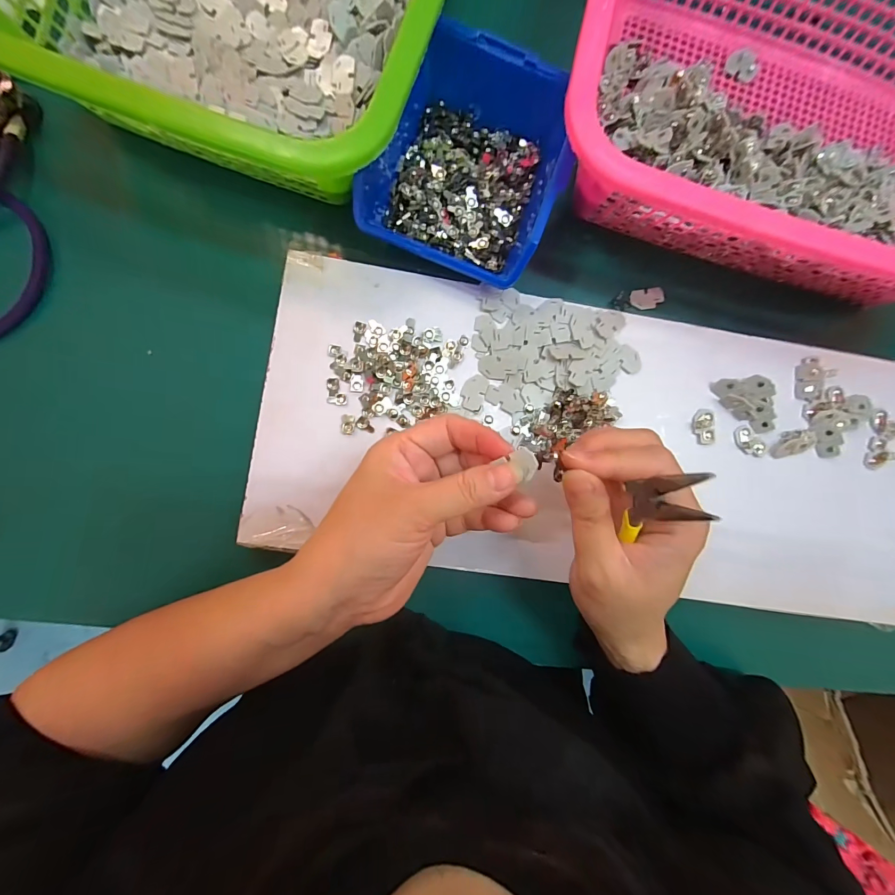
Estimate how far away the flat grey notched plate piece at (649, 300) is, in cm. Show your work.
Endpoints: (628, 301), (664, 297)
Real span ≈ 2.9 cm
Span in pixels = √((664 − 628)² + (301 − 297)²) = 36 px
Focal length ≈ 380 px
Depth = focal length × real span / span in pixels = 380 × 2.9 / 36 = 30.6 cm
